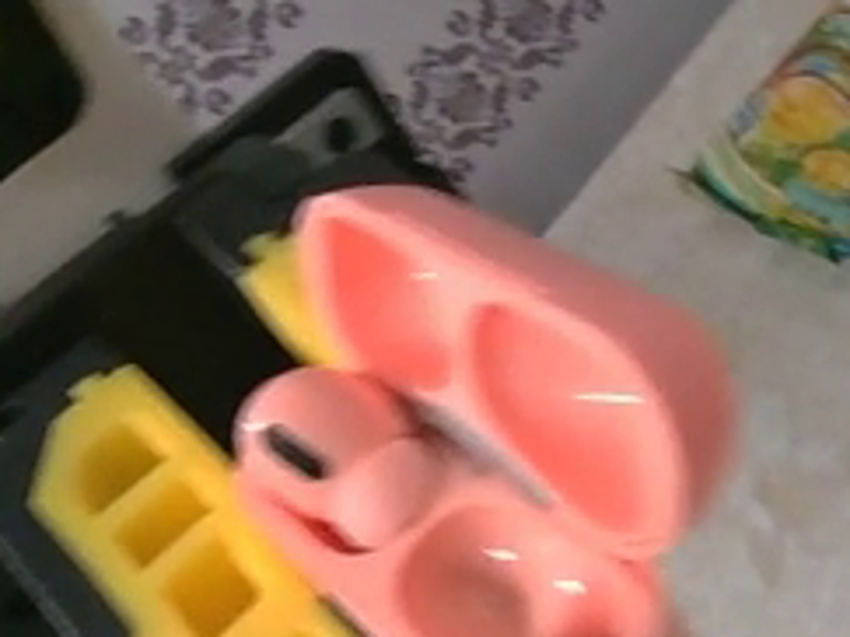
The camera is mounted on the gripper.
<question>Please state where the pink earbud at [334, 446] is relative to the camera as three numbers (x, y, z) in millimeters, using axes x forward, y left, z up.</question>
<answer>(136, 14, -11)</answer>
